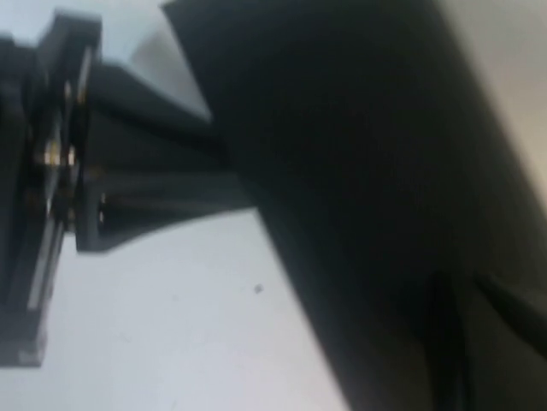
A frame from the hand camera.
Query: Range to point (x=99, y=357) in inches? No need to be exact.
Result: 11in.
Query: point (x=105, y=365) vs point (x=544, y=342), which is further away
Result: Point (x=105, y=365).
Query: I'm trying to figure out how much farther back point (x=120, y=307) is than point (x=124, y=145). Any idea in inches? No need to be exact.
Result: Something like 5in.
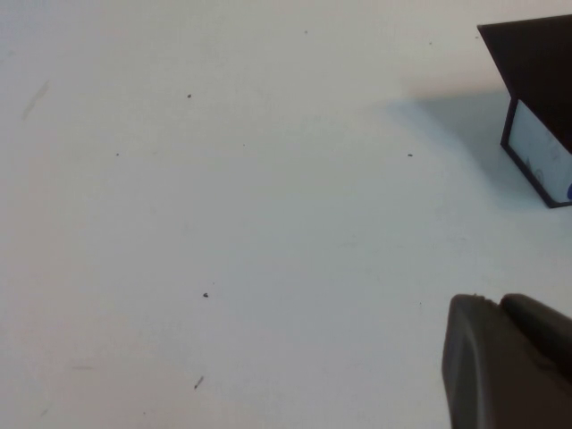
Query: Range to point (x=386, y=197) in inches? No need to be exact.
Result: 13in.
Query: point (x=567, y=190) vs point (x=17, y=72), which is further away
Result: Point (x=17, y=72).
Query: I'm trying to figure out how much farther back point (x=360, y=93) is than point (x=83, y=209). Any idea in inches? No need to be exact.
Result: Something like 3in.
